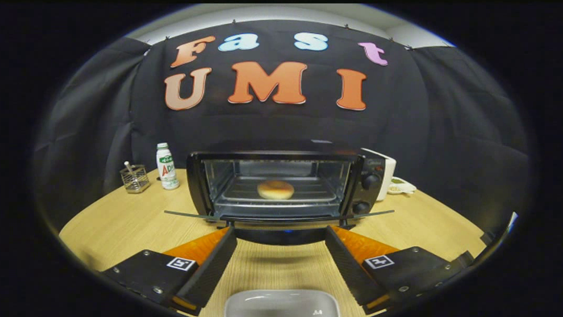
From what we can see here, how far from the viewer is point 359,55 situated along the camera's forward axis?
2.369 feet

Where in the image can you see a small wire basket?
[134, 178]

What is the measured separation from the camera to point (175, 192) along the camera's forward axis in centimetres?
48.2

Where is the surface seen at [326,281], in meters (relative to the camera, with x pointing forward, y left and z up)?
(0.181, -0.070, -0.214)

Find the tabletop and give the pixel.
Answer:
(114, 221)

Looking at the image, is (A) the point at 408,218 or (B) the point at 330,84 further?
(B) the point at 330,84

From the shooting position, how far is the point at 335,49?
0.721 m

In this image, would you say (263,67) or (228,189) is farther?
(263,67)

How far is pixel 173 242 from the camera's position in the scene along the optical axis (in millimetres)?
243

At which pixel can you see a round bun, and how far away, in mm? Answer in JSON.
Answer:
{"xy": [276, 189], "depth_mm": 349}

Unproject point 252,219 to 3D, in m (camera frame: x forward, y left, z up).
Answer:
(0.315, 0.059, -0.141)

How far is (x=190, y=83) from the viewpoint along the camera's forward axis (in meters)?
0.780

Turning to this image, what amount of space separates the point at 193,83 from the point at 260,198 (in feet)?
2.893

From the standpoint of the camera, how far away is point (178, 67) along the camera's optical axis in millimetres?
742

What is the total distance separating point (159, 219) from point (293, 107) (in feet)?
2.561

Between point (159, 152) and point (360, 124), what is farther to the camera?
point (360, 124)

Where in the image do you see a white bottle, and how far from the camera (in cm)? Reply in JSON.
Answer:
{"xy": [167, 166], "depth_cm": 47.5}

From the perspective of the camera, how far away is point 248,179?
449 mm

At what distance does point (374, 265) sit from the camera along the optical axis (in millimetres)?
60

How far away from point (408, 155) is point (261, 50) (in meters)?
1.121

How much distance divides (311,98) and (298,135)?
0.238 m

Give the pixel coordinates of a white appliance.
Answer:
(386, 172)

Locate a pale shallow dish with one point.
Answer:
(282, 305)
